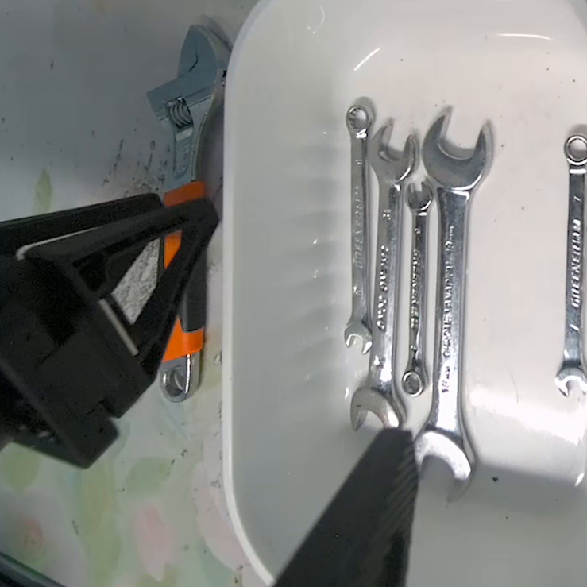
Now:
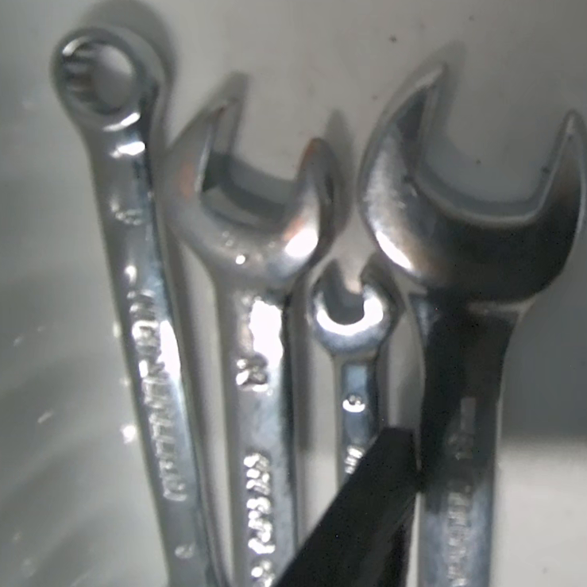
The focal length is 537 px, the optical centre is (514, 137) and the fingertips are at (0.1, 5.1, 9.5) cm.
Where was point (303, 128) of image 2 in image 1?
[407, 133]
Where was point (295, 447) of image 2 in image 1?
[397, 246]
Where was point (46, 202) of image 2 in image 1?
[337, 156]
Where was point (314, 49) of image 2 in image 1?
[412, 109]
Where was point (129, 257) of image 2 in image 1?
[357, 175]
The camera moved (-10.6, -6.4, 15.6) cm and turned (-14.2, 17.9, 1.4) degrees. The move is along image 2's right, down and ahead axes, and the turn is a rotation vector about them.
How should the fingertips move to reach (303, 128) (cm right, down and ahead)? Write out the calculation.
In image 1: (407, 133)
Lens distortion: small
With the camera's turn undone = (407, 133) rotated by (14.2, -17.9, -1.4) degrees = (204, -8)
Parallax in y = -8 - 128 = -136 px
Pixels from centre = -8 - 137 = -145 px
Depth = (focal length * move down - pixels from centre * move ahead) / parallax = (537 * (-6.4) - (-145) * 15.6) / (-136) = (-3436.8 - (-2262)) / (-136) = -1174.8 / (-136) = 8.6 cm
Right of the camera = (x - centre x) * depth / focal length = (303 - 514) * 8.6 / 537 = -3.4 cm
Down from the camera = (y - centre y) * depth / focal length = (128 - 137) * 8.6 / 537 = -0.1 cm
Offset = (right, down, depth) - fingertips = (-3.4, -0.1, 8.6) - (0.1, 5.1, 9.5) = (-3.5, -5.2, -0.9) cm
Between the fingers? no
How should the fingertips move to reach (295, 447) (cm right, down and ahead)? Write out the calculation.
In image 1: (397, 246)
Lens distortion: small
With the camera's turn undone = (397, 246) rotated by (14.2, -17.9, -1.4) degrees = (207, 121)
Parallax in y = 121 - 447 = -326 px
Pixels from centre = 121 - 137 = -16 px
Depth = (focal length * move down - pixels from centre * move ahead) / parallax = (537 * (-6.4) - (-16) * 15.6) / (-326) = (-3436.8 - (-249.6)) / (-326) = -3187.2 / (-326) = 9.8 cm
Right of the camera ~ -4.0 cm
Down from the camera ~ 5.3 cm
Offset = (right, down, depth) - fingertips = (-4.0, 5.3, 9.8) - (0.1, 5.1, 9.5) = (-4.1, 0.2, 0.3) cm
Between the fingers? maybe
